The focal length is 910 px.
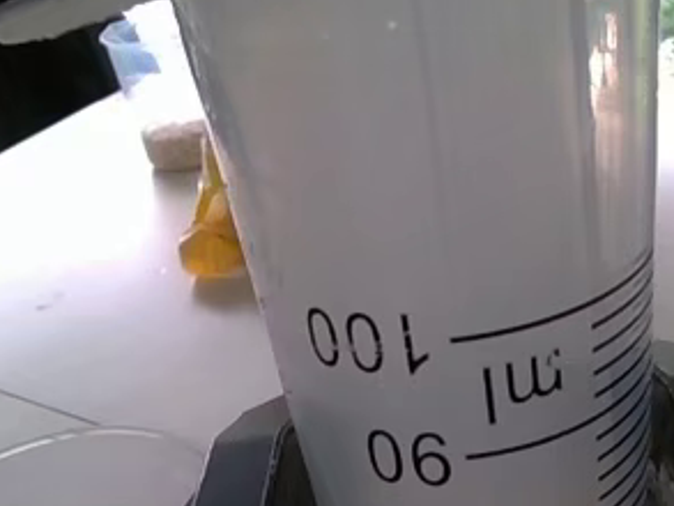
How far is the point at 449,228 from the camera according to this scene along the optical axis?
6.4cm

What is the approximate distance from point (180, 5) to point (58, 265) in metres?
0.510

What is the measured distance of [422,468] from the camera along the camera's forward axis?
0.071 meters

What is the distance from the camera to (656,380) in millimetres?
77

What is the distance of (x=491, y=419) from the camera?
0.224 ft

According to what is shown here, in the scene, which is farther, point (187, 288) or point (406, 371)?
point (187, 288)

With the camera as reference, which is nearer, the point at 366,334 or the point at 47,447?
the point at 366,334

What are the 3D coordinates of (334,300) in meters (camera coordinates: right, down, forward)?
(0.000, 0.004, 0.068)

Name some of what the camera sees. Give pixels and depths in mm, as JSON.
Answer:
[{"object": "syringe", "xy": [461, 396], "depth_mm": 68}]

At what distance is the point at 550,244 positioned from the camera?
0.065 metres

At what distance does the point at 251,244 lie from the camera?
0.073 m

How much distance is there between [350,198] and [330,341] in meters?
0.012

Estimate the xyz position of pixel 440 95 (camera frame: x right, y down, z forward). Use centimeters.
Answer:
(0.7, -1.0, 6.2)

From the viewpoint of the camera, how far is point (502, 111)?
62 mm

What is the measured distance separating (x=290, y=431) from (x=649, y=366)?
0.107ft

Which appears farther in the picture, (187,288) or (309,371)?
(187,288)

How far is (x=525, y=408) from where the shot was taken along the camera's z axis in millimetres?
68
